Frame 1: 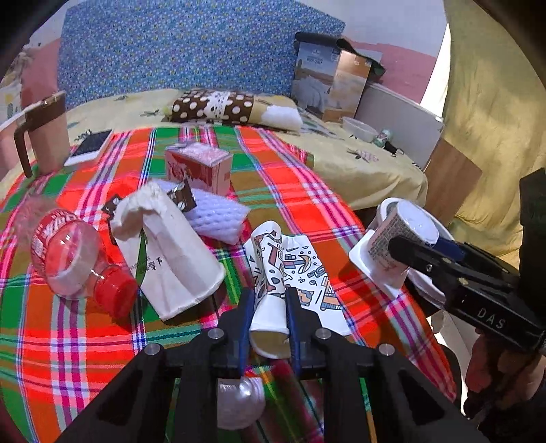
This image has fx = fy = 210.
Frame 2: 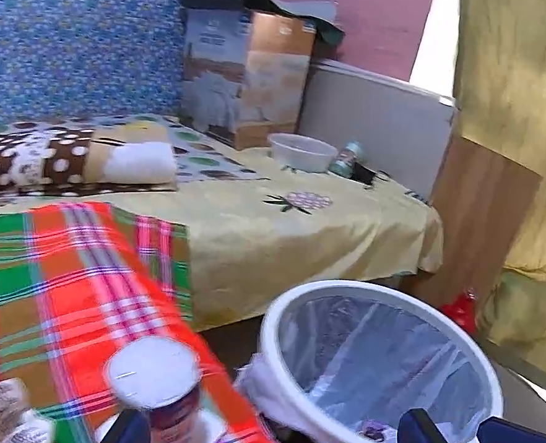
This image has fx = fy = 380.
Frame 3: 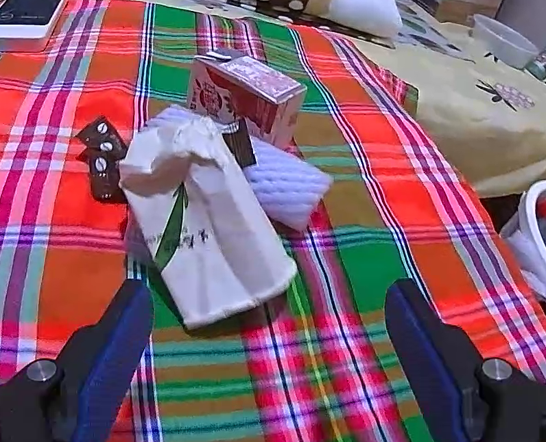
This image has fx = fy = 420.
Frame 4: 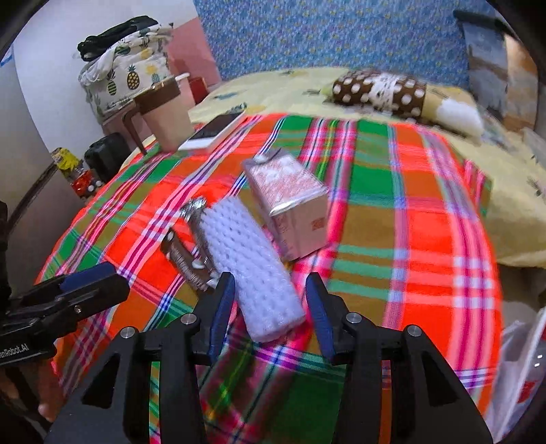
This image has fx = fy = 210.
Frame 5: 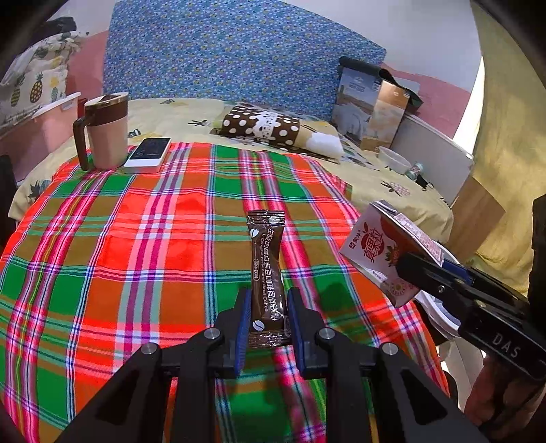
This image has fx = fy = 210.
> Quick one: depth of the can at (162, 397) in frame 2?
From where the picture was taken, the can at (162, 397) in frame 2 is about 15.8 cm away.
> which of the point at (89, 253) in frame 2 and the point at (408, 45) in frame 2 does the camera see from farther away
Between the point at (89, 253) in frame 2 and the point at (408, 45) in frame 2, the one lying at greater depth is the point at (408, 45) in frame 2.
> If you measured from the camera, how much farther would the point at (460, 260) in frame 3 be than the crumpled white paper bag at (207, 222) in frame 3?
The depth of the point at (460, 260) in frame 3 exceeds that of the crumpled white paper bag at (207, 222) in frame 3 by 8.5 cm.
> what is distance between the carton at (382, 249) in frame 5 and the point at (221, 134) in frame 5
The distance of the carton at (382, 249) in frame 5 from the point at (221, 134) in frame 5 is about 73.7 cm.
